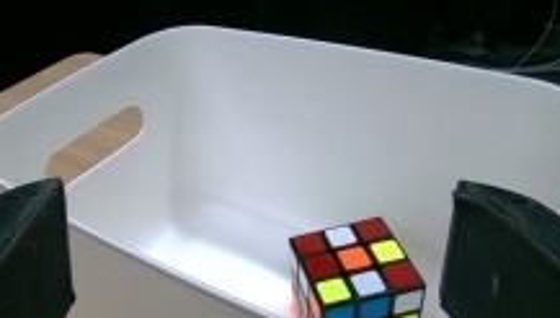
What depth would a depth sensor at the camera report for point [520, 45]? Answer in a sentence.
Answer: Measured from the camera, point [520, 45] is 82.8 inches away.
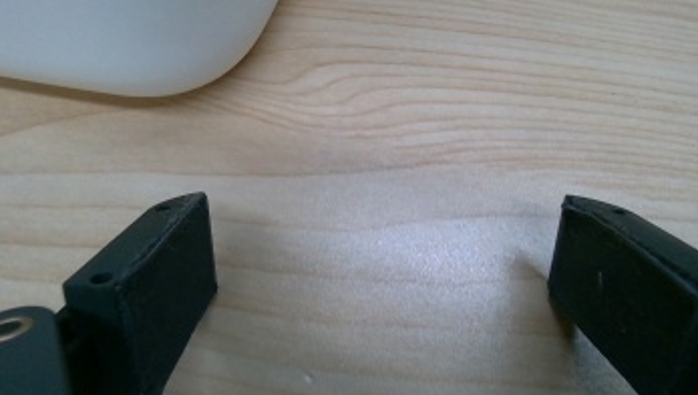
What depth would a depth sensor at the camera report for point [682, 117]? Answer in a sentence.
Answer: Measured from the camera, point [682, 117] is 4.9 inches away.
